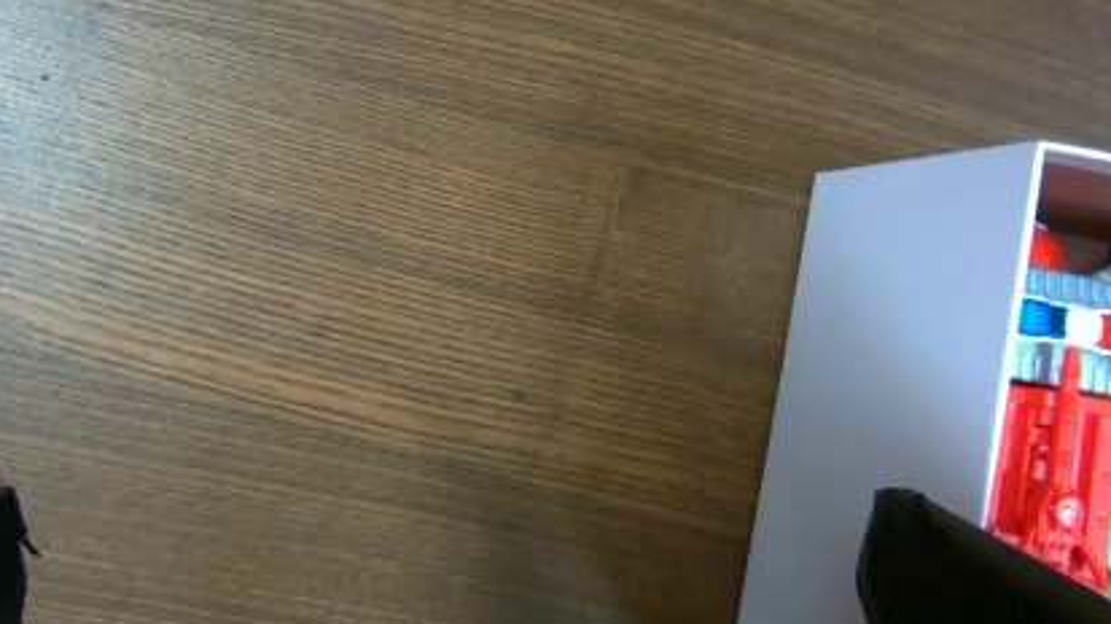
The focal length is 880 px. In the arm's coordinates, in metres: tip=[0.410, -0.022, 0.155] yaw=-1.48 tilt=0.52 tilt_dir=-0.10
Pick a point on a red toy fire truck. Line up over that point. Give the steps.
Red toy fire truck: pixel (1058, 463)
Going straight down, the gripper lands at: (382, 365)
Gap right in the picture ≈ 0.159 m
Gap up in the picture ≈ -0.016 m
Picture right, in the arm's axes = (cos(yaw), sin(yaw)) = (cos(-1.48), sin(-1.48)) = (0.091, -0.996)
Picture up, in the arm's axes = (-sin(yaw), cos(yaw)) = (0.996, 0.091)
Move = gap right × picture right + gap up × picture up = 0.159 × (0.091, -0.996) + (-0.016) × (0.996, 0.091) = (-0.001, -0.160) m
New position = tip + move = (0.410, -0.022) + (-0.001, -0.160) = (0.409, -0.182) m
Length of the move = √((-0.001)² + (-0.160)²) = 0.160 m
Lined up already (within 0.02 m)? 0.160 ≥ 0.02, so no
